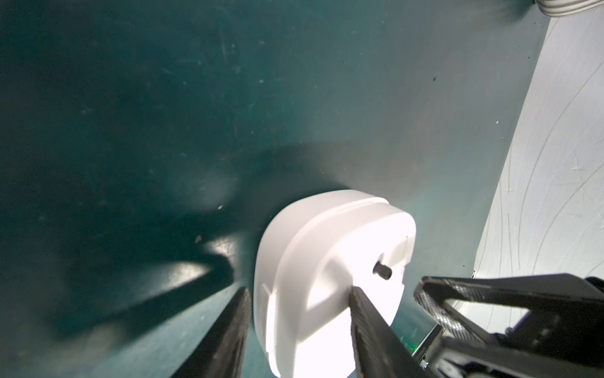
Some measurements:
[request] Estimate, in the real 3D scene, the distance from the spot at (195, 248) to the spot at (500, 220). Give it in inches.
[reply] 25.7 in
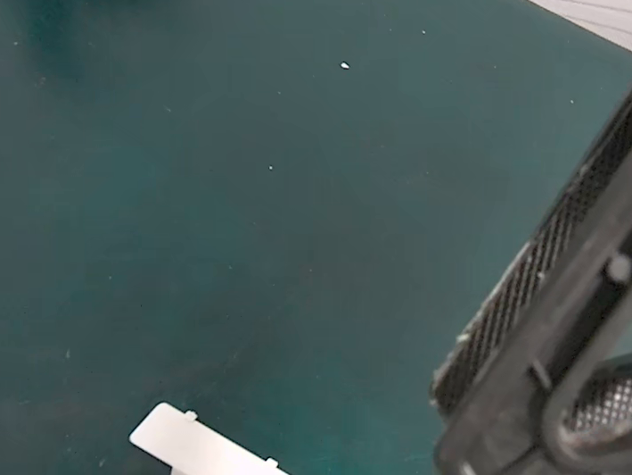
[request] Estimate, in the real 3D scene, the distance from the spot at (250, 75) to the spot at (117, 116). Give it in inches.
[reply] 2.8 in
